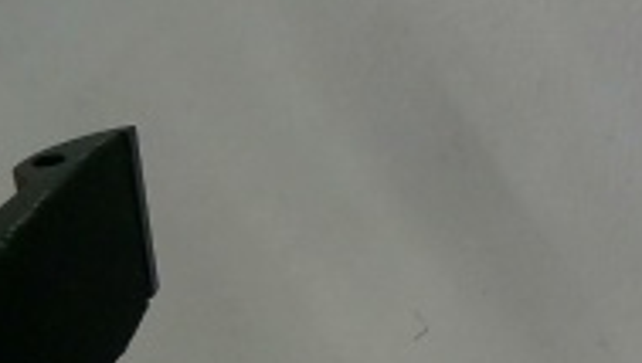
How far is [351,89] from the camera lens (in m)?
0.200

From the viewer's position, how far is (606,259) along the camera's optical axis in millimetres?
203

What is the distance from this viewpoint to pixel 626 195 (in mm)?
199

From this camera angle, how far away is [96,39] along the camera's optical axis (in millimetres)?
203

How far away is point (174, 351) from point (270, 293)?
0.032 meters

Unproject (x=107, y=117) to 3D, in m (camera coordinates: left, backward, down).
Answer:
(0.057, -0.207, -0.018)

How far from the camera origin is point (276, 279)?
0.697ft

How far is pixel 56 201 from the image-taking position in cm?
8.2

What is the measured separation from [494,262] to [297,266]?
0.180 feet

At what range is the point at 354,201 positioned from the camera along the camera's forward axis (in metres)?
0.206

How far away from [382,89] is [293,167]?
3.2 centimetres

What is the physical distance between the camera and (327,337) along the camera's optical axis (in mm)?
215

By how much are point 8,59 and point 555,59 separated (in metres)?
0.147

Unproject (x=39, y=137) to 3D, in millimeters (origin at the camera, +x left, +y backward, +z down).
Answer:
(75, -210, -13)

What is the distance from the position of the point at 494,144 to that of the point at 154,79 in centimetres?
9.4

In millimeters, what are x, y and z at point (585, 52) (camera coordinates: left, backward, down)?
(-72, -192, -35)

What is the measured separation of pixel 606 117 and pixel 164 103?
120 mm

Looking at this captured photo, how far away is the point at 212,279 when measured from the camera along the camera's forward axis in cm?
21.4
